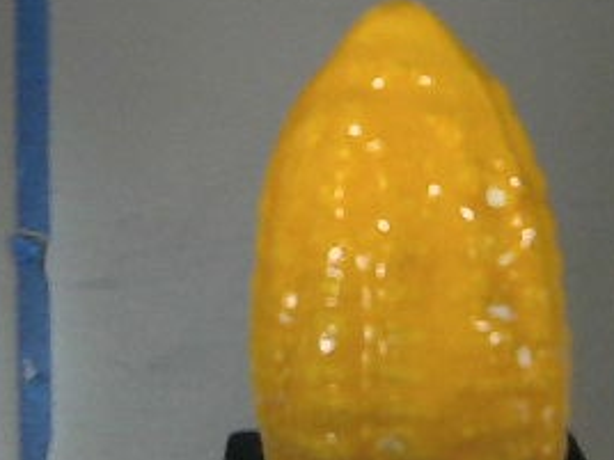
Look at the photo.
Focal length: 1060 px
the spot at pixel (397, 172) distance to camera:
12.9 cm
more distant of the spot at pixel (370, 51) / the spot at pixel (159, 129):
The spot at pixel (159, 129)
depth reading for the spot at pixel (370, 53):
13.6 cm
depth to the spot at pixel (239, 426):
32.8 cm
